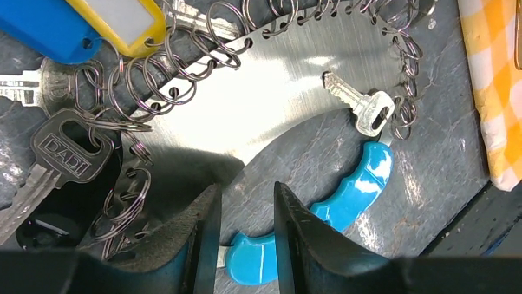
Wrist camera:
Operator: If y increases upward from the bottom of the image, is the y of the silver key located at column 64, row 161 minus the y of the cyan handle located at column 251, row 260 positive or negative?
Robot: Positive.
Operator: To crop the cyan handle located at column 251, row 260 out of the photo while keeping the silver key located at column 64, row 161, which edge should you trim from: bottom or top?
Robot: Bottom.
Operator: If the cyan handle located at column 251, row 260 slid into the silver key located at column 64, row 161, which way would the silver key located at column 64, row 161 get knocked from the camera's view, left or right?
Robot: Left.
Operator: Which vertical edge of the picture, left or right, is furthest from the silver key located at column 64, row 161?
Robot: Right.
